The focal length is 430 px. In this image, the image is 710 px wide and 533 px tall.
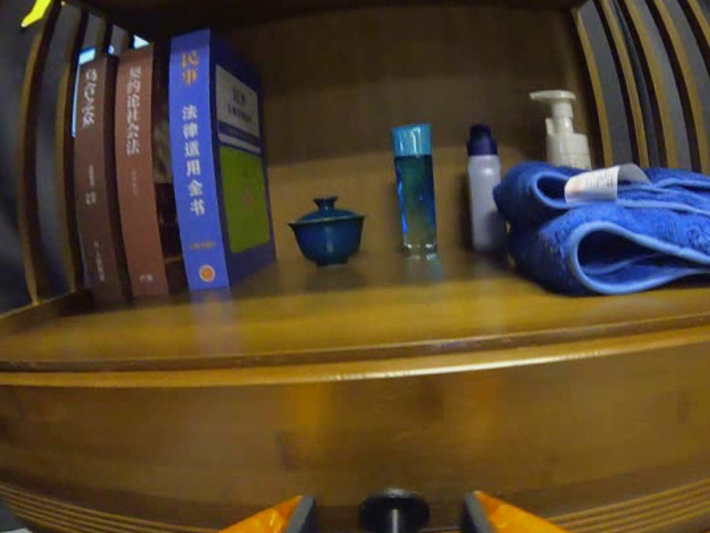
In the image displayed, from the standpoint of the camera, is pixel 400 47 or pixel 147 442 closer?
pixel 147 442

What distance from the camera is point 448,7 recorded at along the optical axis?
1.477 feet

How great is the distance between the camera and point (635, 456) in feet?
0.41

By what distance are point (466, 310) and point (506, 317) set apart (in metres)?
0.02

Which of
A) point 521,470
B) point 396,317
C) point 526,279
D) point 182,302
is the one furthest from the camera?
point 182,302

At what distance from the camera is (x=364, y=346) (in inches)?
5.67

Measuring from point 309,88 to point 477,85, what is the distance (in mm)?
195

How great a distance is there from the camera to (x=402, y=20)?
45.8 cm

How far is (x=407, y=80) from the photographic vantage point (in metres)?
0.47

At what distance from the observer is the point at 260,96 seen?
0.47m

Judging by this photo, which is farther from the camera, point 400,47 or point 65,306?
point 400,47

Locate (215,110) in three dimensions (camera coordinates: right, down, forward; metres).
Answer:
(-0.121, -0.156, 0.339)

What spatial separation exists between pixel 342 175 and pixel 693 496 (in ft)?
1.51

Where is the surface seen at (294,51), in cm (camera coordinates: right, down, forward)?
(-7.9, -30.8, 47.3)

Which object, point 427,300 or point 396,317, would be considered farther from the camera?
point 427,300

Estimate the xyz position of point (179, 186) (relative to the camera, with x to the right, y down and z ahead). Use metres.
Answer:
(-0.145, -0.079, 0.335)

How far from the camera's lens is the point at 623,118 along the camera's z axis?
0.38 meters

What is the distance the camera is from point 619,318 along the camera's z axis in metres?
0.14

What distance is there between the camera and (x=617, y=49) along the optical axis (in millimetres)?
344

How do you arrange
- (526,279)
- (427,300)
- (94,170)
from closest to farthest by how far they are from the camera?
(427,300) < (526,279) < (94,170)

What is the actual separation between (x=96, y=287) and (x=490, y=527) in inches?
14.30

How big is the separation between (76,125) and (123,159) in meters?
0.07

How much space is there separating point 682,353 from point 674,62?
32.1cm
